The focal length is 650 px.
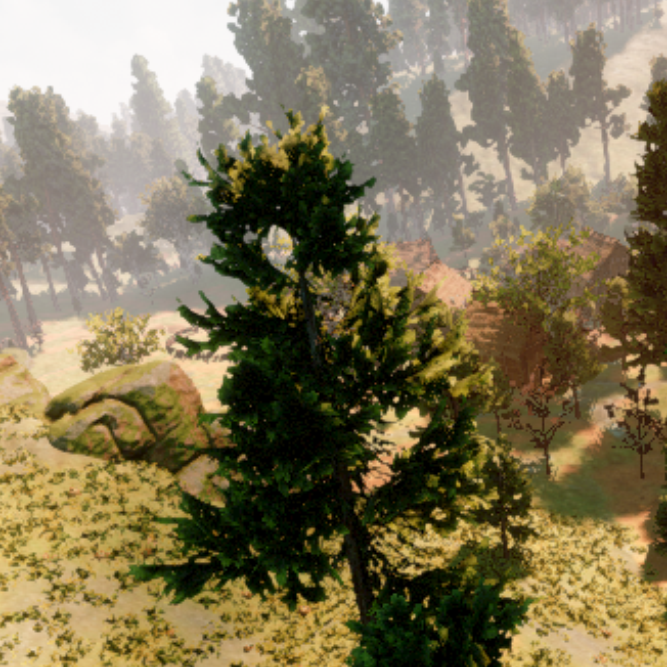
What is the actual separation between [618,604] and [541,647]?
26.8 ft

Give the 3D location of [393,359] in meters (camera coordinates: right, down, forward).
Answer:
(1.44, 0.58, 14.45)

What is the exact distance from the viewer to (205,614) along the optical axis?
2608 centimetres

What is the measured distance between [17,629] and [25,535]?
4.24m

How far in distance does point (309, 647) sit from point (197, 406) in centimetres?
1453

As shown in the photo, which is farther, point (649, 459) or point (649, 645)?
point (649, 459)

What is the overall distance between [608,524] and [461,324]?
25.5 metres

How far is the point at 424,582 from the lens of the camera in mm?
16815

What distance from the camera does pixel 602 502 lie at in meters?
37.8

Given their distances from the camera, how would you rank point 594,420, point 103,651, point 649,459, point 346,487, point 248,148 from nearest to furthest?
point 248,148
point 346,487
point 103,651
point 649,459
point 594,420

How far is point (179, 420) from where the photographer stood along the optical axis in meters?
33.1

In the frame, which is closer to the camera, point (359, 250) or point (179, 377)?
point (359, 250)

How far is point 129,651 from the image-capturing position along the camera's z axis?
2277 cm

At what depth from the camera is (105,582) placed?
25.3m

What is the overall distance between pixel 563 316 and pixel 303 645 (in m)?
31.4

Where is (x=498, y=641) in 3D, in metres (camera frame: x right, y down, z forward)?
(1.64, 3.02, 6.22)

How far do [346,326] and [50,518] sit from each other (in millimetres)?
16390

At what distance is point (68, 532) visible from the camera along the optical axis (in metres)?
26.7

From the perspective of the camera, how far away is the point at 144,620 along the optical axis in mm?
24331

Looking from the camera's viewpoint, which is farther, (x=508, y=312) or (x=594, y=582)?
(x=508, y=312)

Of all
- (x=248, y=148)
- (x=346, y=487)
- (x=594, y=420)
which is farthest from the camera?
(x=594, y=420)

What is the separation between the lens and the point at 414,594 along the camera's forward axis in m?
16.6

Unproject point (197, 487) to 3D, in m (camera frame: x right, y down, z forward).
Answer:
(-6.11, 7.37, 32.55)
